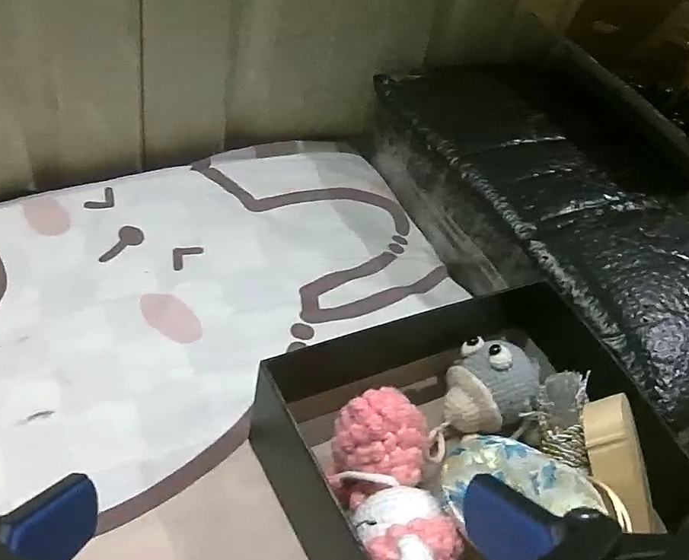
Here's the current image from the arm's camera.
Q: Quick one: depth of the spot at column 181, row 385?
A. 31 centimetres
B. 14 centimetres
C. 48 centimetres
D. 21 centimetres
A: A
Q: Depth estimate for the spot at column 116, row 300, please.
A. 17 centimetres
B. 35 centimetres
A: B
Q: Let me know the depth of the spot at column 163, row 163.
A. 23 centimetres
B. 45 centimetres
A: B
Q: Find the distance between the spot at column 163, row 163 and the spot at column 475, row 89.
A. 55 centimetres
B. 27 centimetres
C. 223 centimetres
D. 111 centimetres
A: B
